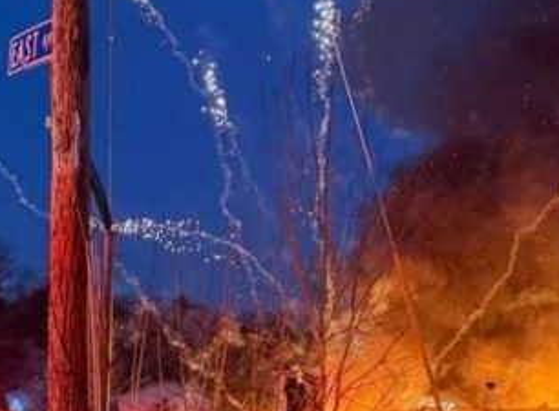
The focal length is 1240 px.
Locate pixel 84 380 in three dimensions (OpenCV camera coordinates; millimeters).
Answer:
(-875, 790, 5599)

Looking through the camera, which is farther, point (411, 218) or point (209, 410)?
point (411, 218)

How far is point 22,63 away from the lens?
6.26 m

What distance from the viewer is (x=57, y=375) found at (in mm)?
5590

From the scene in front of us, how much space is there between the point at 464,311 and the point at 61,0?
90.9 feet

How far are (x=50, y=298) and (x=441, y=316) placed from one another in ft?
90.6

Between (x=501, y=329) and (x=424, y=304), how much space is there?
2723 millimetres

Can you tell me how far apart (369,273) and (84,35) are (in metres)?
12.2

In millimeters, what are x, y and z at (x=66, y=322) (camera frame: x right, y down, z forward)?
(-959, 529, 5631)

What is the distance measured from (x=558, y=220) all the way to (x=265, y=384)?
96.0 feet

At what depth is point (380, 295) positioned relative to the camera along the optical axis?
59.0 ft

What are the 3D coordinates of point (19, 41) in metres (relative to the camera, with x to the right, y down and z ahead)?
(-1.29, -0.81, 6.32)

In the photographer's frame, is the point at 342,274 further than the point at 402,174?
No

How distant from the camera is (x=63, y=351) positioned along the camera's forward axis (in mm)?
5584

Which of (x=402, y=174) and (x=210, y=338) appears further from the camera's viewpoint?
(x=402, y=174)

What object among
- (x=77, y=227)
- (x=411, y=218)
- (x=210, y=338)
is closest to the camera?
(x=77, y=227)

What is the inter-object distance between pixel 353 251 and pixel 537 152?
65.4 feet

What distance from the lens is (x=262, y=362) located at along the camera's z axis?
248 inches

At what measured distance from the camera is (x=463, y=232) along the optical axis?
3322 centimetres

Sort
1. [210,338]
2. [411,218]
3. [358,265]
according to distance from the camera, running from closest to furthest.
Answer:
[210,338] < [358,265] < [411,218]

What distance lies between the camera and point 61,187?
229 inches

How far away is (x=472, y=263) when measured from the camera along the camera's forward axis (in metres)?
33.2

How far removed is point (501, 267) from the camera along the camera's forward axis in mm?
33244
